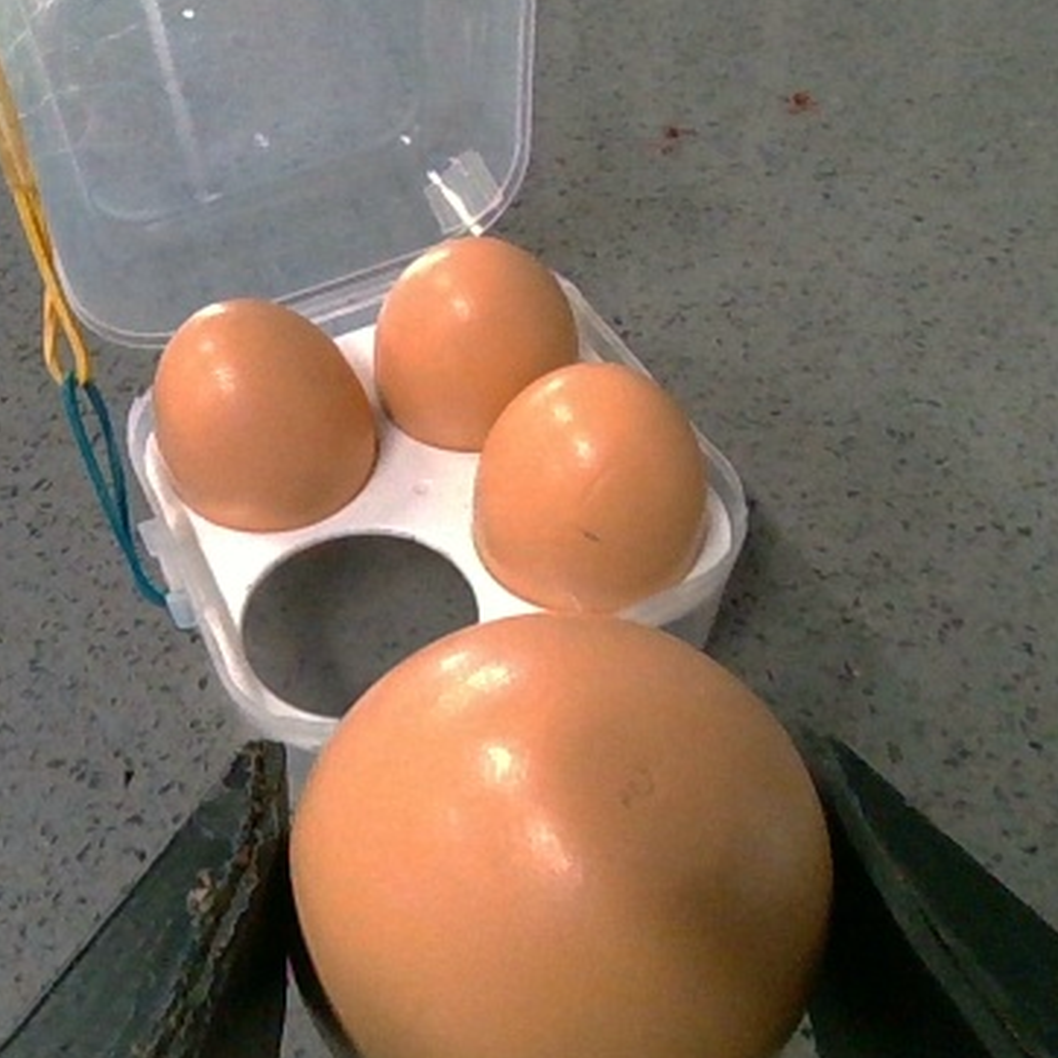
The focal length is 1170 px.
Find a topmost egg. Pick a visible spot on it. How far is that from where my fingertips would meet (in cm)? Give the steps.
Where the fingertips would meet: pixel (509, 778), depth ≈ 10.0 cm
Topmost egg: pixel (477, 320), depth ≈ 22.0 cm
Forward = object depth - fingertip depth = 22.0 - 10.0 = 12.0 cm
Right of the fingertips ≈ 0.3 cm
Down from the fingertips ≈ -6.0 cm
Total distance = √(forward² + right² + down²) = √(12.0² + 0.3² + (-6.0)²) = 13.4 cm
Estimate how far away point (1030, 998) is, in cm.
6.8
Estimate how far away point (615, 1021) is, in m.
0.074
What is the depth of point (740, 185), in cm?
34.3
